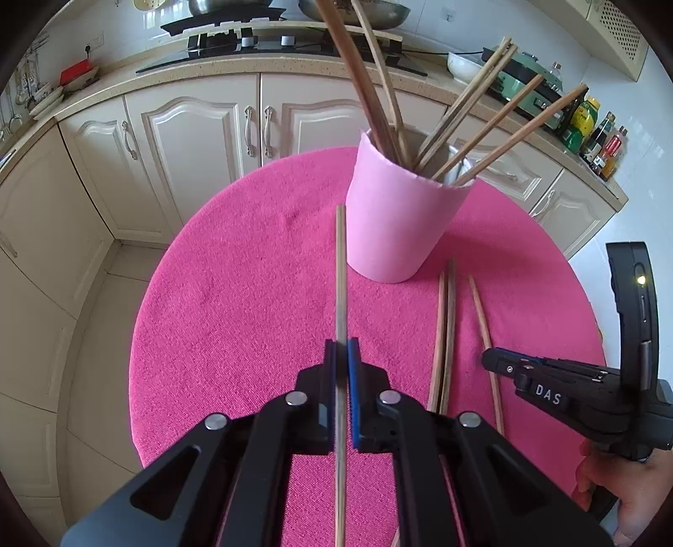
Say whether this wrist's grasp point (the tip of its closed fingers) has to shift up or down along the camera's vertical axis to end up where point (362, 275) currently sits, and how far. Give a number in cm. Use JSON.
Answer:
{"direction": "up", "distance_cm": 4.0}

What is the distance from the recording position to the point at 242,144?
1.773 feet

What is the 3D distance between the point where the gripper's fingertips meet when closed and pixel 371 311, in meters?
0.078

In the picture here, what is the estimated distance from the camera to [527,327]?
218mm

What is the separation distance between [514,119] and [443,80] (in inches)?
7.50

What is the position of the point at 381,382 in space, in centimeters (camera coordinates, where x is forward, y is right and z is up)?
(8.9, 1.6, -3.7)

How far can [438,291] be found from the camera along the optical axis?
22.2cm

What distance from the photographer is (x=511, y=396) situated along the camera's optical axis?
0.582 feet

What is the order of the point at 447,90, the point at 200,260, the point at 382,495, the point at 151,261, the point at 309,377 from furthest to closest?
1. the point at 151,261
2. the point at 447,90
3. the point at 200,260
4. the point at 382,495
5. the point at 309,377

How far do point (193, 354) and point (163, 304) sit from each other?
2.09 inches

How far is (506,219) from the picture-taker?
30.8cm

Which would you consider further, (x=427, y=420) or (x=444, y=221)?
(x=444, y=221)

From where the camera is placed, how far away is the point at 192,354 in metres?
0.161

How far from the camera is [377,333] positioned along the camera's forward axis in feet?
0.633

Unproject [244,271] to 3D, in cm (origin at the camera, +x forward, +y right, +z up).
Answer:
(20.3, -7.7, 0.9)

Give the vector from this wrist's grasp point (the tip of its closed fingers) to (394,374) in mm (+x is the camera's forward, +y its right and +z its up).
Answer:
(47, 41, -33)

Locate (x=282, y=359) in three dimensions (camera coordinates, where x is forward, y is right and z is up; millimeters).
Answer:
(172, -39, -54)

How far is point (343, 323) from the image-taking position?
0.127 metres

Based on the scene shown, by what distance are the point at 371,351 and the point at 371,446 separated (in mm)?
120

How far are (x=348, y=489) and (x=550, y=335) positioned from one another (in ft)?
0.865

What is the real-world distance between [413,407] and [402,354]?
11.8 centimetres

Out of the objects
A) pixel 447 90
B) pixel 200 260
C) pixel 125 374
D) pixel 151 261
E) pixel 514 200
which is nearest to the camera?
pixel 200 260

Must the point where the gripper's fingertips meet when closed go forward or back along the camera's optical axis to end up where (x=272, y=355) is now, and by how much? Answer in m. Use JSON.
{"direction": "forward", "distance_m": 0.042}

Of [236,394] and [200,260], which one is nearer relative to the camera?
[236,394]

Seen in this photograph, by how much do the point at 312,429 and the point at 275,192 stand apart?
24.0cm

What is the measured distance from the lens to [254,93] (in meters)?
0.422
